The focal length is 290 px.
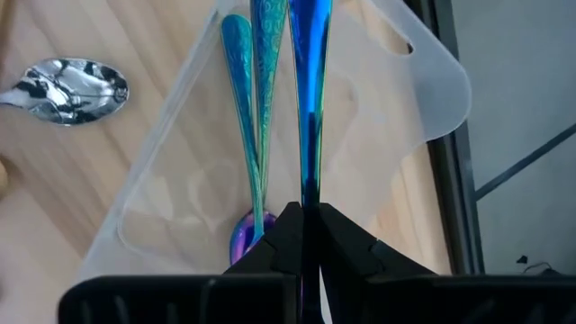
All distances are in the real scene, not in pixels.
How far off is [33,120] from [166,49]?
0.079 m

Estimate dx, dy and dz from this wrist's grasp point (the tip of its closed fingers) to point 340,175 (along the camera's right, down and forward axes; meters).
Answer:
(0.034, -0.008, 0.130)

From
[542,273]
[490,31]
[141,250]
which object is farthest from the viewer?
[542,273]

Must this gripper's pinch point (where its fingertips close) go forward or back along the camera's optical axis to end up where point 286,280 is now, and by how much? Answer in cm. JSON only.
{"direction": "back", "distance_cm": 7.3}

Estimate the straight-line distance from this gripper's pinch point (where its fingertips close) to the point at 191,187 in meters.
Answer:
0.113

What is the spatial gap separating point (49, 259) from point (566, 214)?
9.875ft

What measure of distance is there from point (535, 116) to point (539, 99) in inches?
3.96

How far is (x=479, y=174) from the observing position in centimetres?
166.3

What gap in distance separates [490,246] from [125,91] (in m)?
2.321

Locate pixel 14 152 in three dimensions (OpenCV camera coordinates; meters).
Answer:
(-0.144, -0.005, 0.154)

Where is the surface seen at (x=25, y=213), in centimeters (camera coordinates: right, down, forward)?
(-14.6, 2.9, 16.2)

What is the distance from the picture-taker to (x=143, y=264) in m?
0.194

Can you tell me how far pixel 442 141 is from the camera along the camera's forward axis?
25.6cm

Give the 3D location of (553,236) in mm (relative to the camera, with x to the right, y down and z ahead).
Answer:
(1994, 550, 2169)

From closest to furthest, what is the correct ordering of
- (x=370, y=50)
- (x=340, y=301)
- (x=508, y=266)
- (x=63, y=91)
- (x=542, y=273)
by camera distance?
(x=340, y=301), (x=63, y=91), (x=370, y=50), (x=508, y=266), (x=542, y=273)

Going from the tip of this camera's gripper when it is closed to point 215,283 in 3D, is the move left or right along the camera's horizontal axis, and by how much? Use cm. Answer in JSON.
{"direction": "left", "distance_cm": 1.9}

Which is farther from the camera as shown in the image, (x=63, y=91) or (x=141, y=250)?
(x=141, y=250)

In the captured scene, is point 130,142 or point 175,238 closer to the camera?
point 130,142

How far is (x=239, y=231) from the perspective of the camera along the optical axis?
0.202 metres

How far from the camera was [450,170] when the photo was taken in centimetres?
26.6

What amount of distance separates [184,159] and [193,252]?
6.7 cm

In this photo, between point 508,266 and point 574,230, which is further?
point 574,230

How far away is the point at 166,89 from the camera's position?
0.175m

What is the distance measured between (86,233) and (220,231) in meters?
0.082

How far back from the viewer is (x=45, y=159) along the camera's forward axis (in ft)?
0.525

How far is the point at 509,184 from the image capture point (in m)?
1.798

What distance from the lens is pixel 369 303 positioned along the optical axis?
0.204 feet
